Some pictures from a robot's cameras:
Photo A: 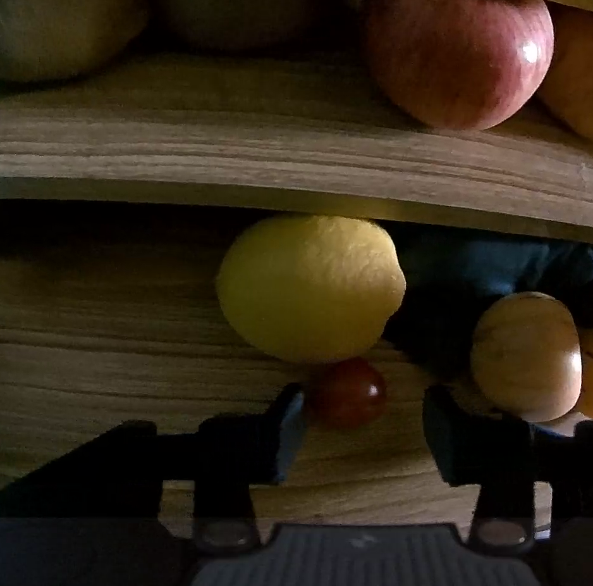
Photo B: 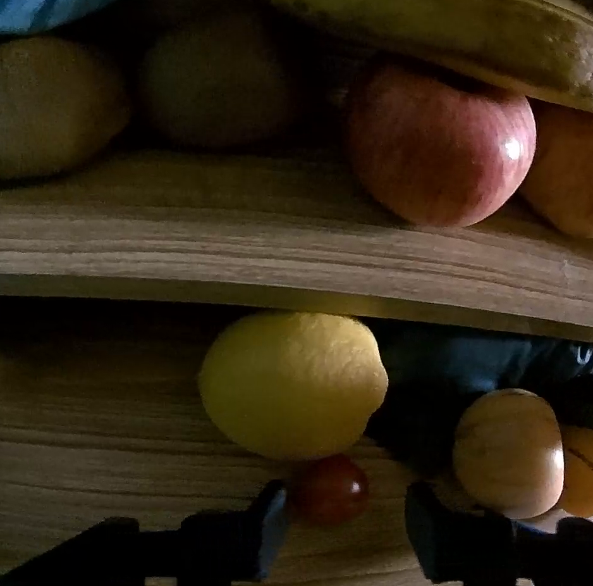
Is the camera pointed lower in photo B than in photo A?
no
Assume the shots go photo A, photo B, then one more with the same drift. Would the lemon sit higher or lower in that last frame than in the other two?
lower
